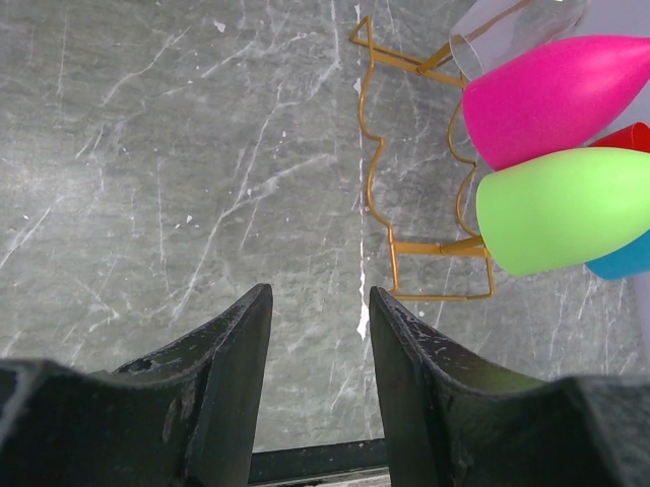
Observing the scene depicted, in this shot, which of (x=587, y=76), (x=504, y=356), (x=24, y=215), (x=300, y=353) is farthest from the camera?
(x=504, y=356)

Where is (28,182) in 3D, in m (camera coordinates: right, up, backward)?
(-0.238, 0.052, -0.317)

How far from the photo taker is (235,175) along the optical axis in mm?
401

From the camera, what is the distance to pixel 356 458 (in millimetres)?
405

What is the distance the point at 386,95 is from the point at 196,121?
258 millimetres

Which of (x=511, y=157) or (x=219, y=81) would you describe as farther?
(x=219, y=81)

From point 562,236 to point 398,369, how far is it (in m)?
0.205

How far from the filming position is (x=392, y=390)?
10.7 cm

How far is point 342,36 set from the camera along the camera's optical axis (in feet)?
1.671

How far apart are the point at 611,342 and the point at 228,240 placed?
654 mm

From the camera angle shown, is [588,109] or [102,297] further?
[102,297]

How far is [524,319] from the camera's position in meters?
0.561

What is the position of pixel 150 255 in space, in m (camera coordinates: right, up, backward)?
(-0.153, -0.008, -0.349)

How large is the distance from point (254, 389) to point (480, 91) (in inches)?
10.70

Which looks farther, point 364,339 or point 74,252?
point 364,339

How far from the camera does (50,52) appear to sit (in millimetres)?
344

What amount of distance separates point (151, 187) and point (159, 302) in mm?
106

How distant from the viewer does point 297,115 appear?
451 millimetres

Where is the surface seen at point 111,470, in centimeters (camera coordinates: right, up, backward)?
(-2.6, -2.7, -4.8)

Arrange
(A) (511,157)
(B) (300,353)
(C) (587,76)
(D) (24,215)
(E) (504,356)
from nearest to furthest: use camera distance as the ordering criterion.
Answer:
(C) (587,76) < (A) (511,157) < (D) (24,215) < (B) (300,353) < (E) (504,356)

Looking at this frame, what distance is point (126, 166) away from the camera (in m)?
0.354

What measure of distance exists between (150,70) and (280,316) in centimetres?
27.1

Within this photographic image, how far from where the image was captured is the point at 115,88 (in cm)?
36.3
